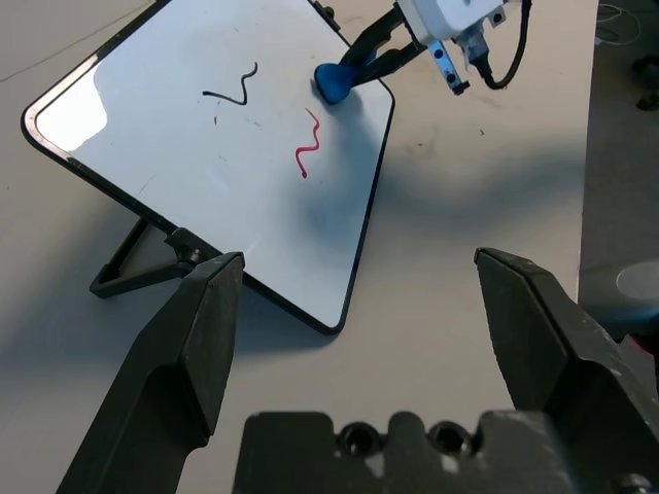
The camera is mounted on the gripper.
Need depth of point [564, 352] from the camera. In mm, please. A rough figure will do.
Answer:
76 millimetres
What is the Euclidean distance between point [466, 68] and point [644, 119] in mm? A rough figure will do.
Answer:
1682 millimetres
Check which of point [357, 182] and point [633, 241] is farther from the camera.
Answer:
point [633, 241]
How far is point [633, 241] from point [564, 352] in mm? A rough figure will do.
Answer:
1514 millimetres
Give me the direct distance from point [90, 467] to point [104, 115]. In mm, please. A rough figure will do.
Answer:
188 millimetres
